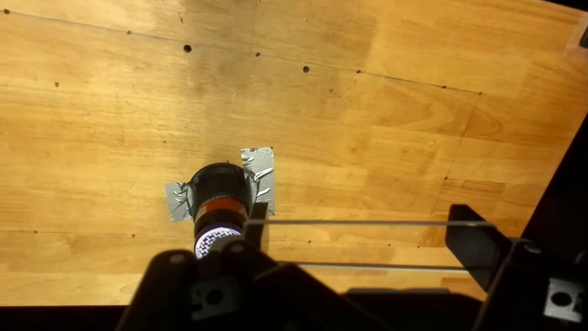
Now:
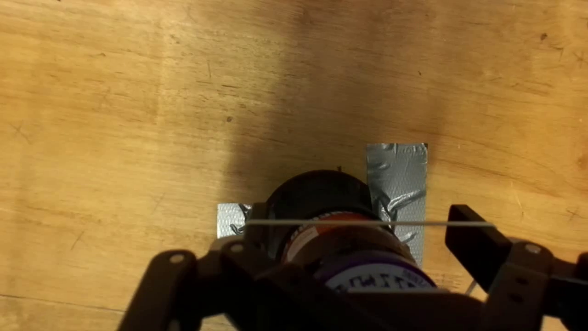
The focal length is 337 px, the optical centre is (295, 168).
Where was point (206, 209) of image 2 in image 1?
[159, 185]
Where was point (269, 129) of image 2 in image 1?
[187, 145]
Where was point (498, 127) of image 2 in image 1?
[309, 136]
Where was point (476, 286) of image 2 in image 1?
[303, 210]
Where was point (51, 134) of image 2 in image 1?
[66, 155]
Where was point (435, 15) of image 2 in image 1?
[271, 83]
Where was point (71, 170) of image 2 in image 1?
[82, 172]
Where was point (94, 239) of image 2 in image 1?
[101, 203]
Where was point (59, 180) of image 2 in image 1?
[76, 177]
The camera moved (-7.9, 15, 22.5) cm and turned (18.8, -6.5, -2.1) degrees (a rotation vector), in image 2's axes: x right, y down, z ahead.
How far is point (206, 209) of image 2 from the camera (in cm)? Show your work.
Same point in image 1: (159, 185)
Lens distortion: small
Without the rotation = (159, 185) rotated by (-18.8, 6.5, 2.1) degrees = (192, 294)
Shift in y = 294 - 209 = 85 px
Pixels from centre = 294 - 168 = 126 px
Depth = (focal length × move down - pixels from centre × move ahead) / shift = (337 × 15 - 126 × 22.5) / 85 = (5055 - 2835) / 85 = 2220 / 85 = 26.1 cm
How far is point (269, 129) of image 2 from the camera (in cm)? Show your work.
Same point in image 1: (187, 145)
Lens distortion: small
Without the rotation = (187, 145) rotated by (-18.8, 6.5, 2.1) degrees = (224, 253)
Shift in y = 253 - 129 = 124 px
Pixels from centre = 253 - 168 = 85 px
Depth = (focal length × move down - pixels from centre × move ahead) / shift = (337 × 15 - 85 × 22.5) / 124 = (5055 - 1912.5) / 124 = 3142.5 / 124 = 25.3 cm
